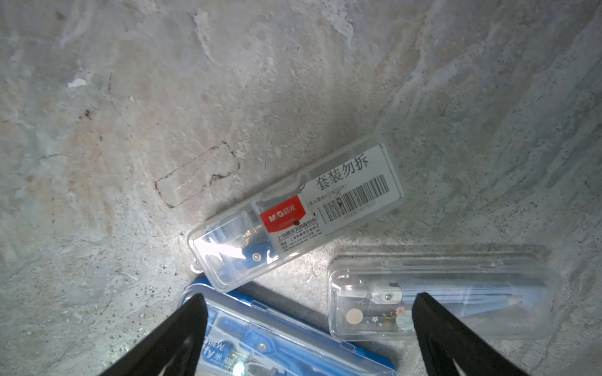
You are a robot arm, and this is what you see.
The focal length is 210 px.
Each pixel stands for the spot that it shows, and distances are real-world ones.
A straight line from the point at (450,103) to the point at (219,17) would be 142 millimetres long.
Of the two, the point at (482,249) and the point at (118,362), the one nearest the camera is the point at (118,362).
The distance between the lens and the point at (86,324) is 151 millimetres.
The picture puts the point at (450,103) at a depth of 127 millimetres.
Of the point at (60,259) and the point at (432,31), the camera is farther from the point at (60,259).
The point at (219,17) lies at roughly 119 millimetres from the camera.
